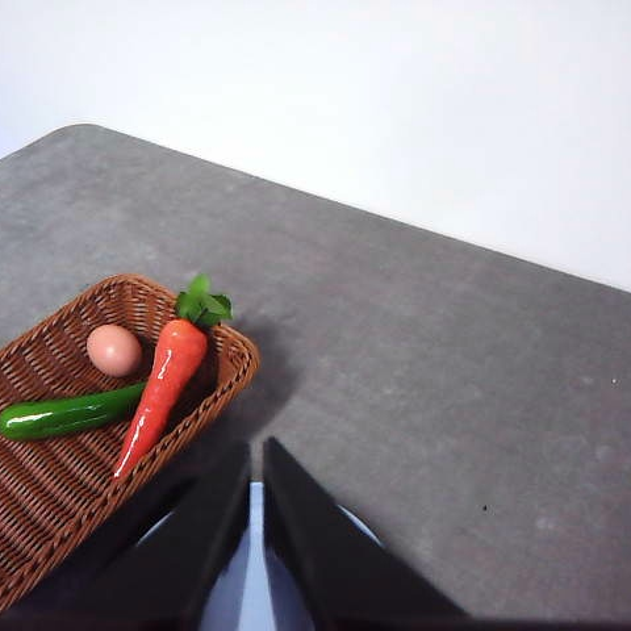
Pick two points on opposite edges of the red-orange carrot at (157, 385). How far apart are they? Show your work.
True size ≈ 14.1 cm
Endpoints: (121, 449), (211, 295)
Apparent size = √((211 − 121)² + (449 − 295)²) = 178 px
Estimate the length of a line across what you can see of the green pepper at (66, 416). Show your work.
True size ≈ 2.8 cm
Endpoints: (64, 399), (69, 433)
Apparent size = √((69 − 64)² + (433 − 399)²) = 34 px
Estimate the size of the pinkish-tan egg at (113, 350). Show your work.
True size ≈ 4.8 cm
Endpoints: (87, 350), (141, 350)
Apparent size = 141 − 87 = 54 px
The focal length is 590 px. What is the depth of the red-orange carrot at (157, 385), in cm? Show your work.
Depth = focal length × true size ÷ apparent size = 590 × 14.1 ÷ 178 = 46.7 cm
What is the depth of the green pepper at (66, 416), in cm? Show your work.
Depth = focal length × true size ÷ apparent size = 590 × 2.8 ÷ 34 = 48.6 cm
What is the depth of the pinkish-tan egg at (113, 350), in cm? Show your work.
Depth = focal length × true size ÷ apparent size = 590 × 4.8 ÷ 54 = 52.4 cm
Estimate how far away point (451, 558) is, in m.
0.416
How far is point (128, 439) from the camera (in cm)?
45.0
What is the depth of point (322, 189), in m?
0.759
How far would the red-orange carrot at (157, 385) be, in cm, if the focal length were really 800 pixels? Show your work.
Depth = focal length × true size ÷ apparent size = 800 × 14.1 ÷ 178 = 63.4 cm
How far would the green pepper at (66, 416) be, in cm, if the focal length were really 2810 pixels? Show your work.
Depth = focal length × true size ÷ apparent size = 2810 × 2.8 ÷ 34 = 231.4 cm
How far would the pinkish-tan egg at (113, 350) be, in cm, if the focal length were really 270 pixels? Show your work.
Depth = focal length × true size ÷ apparent size = 270 × 4.8 ÷ 54 = 24.0 cm
